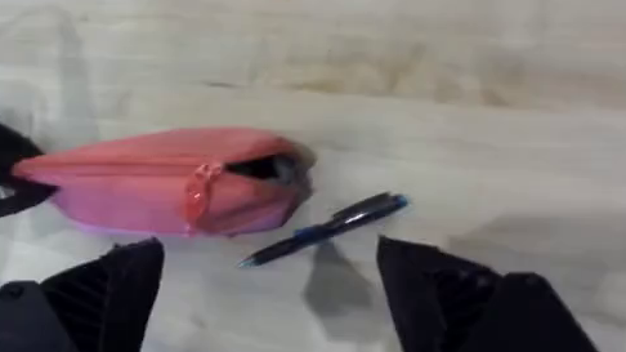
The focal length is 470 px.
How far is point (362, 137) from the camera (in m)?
0.369
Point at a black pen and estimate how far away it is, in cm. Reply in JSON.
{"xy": [371, 209], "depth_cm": 35.4}
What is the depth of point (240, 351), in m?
0.393
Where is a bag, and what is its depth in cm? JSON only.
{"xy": [193, 181], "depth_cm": 32.4}
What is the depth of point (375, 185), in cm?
36.2
